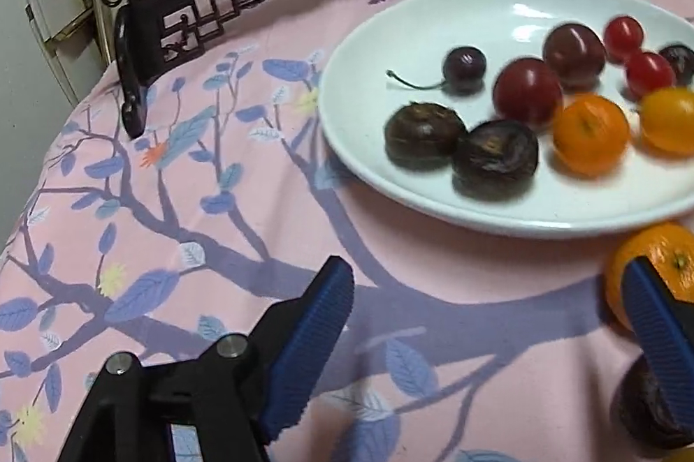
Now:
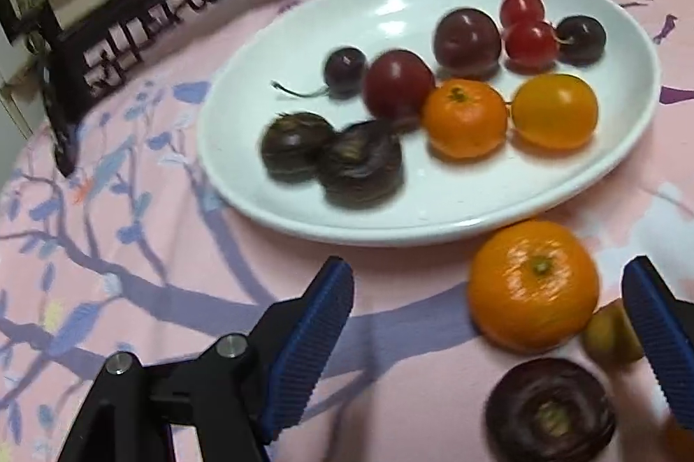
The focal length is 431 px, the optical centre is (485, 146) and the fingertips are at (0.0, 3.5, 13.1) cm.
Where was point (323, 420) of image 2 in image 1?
[454, 402]
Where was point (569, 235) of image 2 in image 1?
out of view
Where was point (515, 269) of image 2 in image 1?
[658, 263]
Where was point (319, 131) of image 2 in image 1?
[449, 123]
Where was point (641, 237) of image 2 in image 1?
out of view
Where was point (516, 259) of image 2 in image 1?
[658, 255]
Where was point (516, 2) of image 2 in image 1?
[619, 25]
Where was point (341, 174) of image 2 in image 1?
[482, 167]
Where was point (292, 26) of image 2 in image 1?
[402, 18]
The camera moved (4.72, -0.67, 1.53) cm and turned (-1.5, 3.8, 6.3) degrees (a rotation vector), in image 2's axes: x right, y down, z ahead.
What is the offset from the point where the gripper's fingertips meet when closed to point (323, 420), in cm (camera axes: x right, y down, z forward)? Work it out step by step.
Match in image 1: (454, 402)
Lens distortion: too large to triangulate
Estimated depth ≈ 12.3 cm
Right of the camera ≈ -5.8 cm
Down from the camera ≈ 9.8 cm
Offset = (right, down, depth) - fingertips = (-5.8, 9.8, 12.3) - (0.0, 3.5, 13.1) = (-5.8, 6.3, -0.8) cm
Between the fingers? no
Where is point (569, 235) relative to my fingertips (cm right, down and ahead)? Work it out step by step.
Match in image 1: out of view, so can't triangulate
Estimated depth ≈ 14.1 cm
Right of the camera = (x - centre x) × depth / focal length = (569 - 485) × 14.1 / 431 = 2.7 cm
Down from the camera = (y - centre y) × depth / focal length = (235 - 146) × 14.1 / 431 = 2.9 cm
Offset = (right, down, depth) - fingertips = (2.7, 2.9, 14.1) - (0.0, 3.5, 13.1) = (2.7, -0.6, 1.0) cm
Between the fingers? maybe
